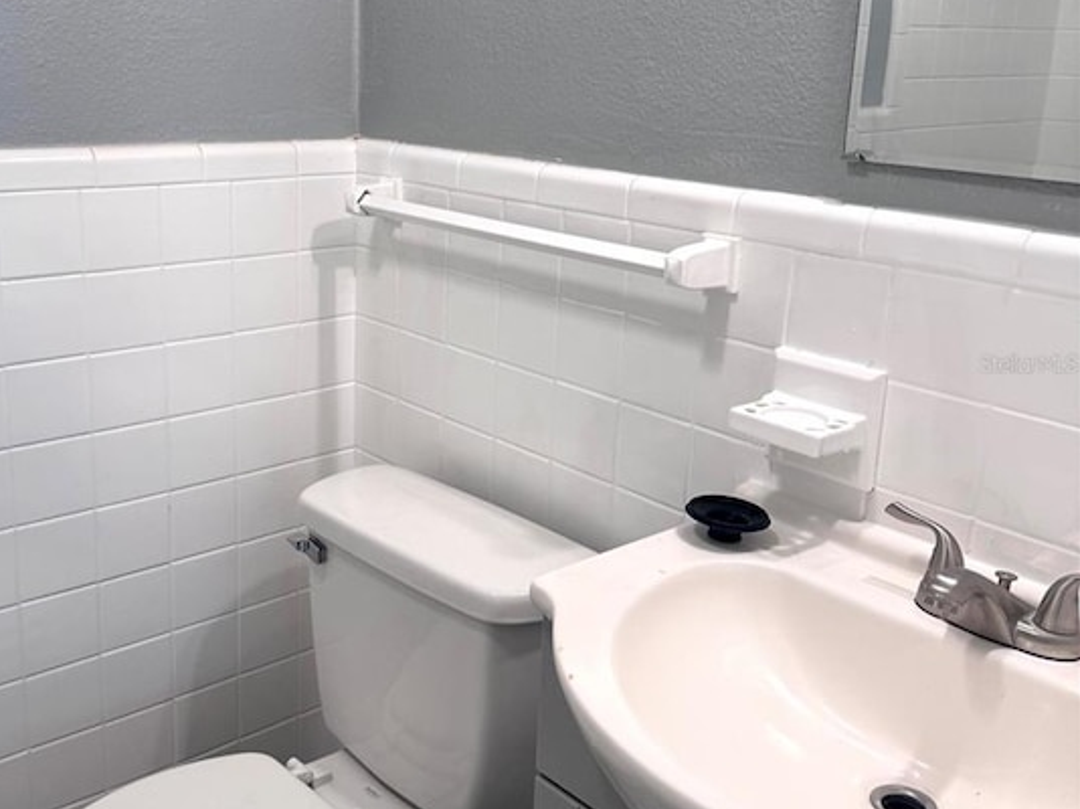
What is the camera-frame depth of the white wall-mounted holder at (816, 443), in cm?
116.9
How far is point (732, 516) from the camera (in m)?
1.174
